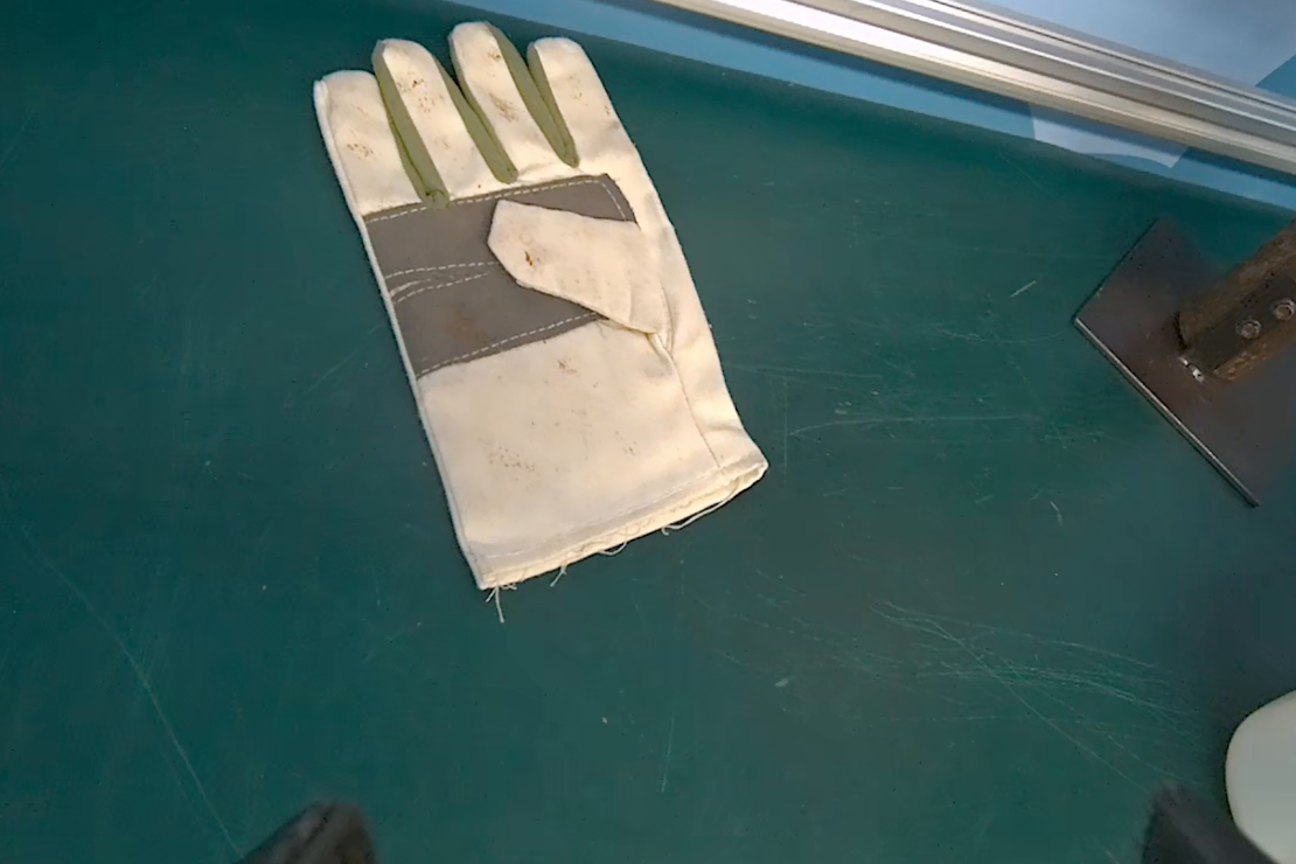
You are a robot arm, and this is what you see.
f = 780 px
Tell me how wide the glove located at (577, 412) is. About 0.127 meters.
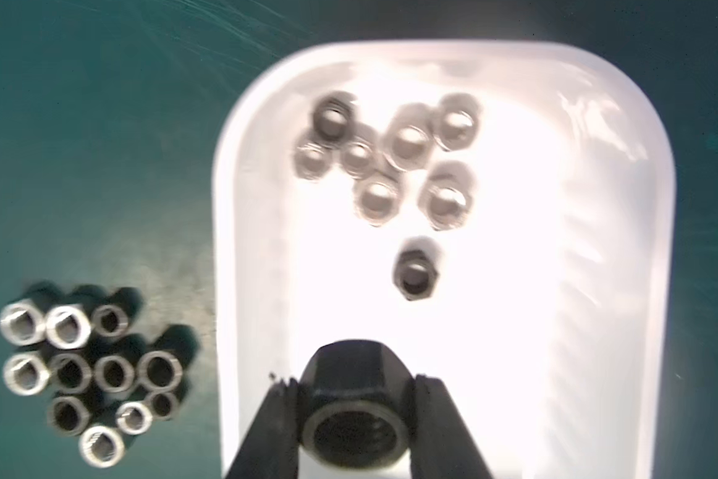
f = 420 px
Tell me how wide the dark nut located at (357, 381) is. About 0.023 meters.
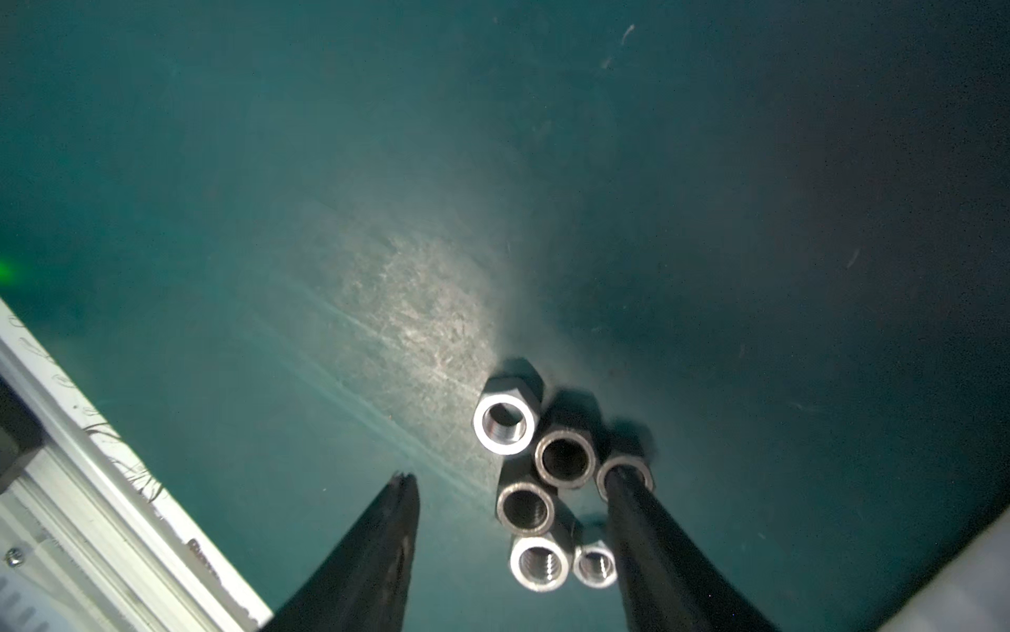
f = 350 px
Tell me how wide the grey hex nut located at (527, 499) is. About 0.023 meters.
